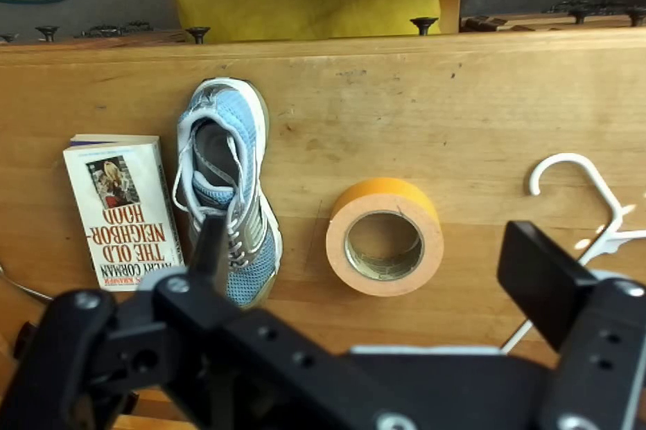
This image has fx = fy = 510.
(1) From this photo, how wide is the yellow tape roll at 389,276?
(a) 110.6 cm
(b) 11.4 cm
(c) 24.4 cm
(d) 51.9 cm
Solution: b
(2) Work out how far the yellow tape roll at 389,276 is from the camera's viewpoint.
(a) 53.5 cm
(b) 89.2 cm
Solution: a
